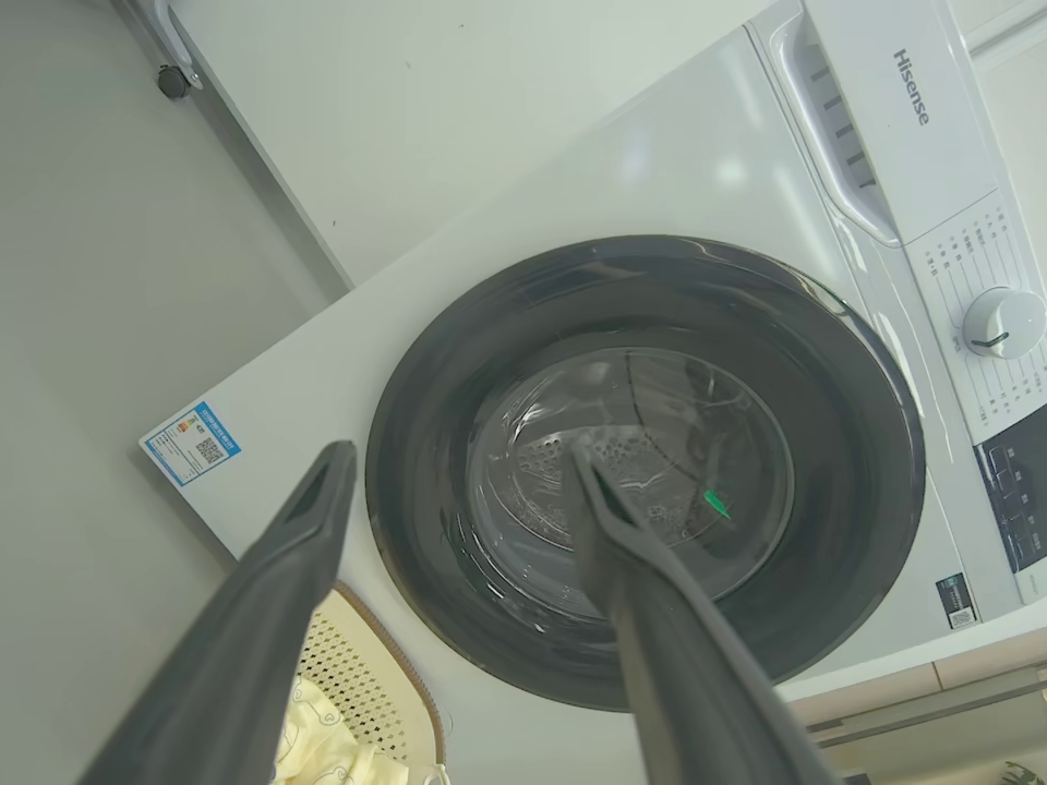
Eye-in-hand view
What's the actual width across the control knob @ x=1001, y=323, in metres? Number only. 0.059
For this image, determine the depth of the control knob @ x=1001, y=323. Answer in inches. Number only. 15.1
